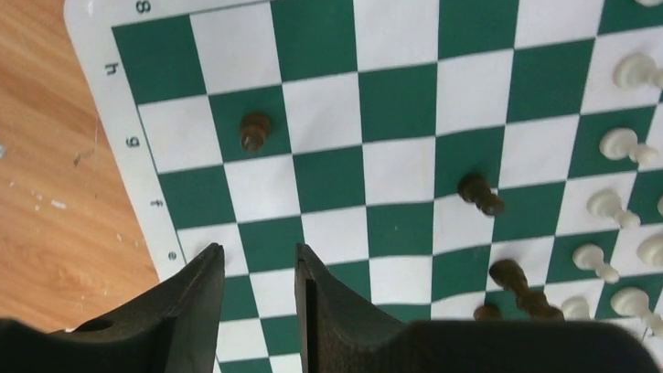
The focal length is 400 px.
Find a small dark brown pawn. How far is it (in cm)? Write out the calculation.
Pixel: (475, 193)
Endpoints: (463, 178), (499, 214)
Size in the image = sqrt((499 - 463)^2 + (214 - 178)^2) = 51 px
Actual size: about 2.8 cm
Distance from the camera = focal length * actual size / size in the image = 400 * 2.8 / 51 = 22.0 cm
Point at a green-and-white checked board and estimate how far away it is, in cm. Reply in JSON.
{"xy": [422, 83], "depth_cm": 19.2}
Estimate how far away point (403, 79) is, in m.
0.191
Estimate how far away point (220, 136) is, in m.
0.205
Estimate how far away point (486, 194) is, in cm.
20.0
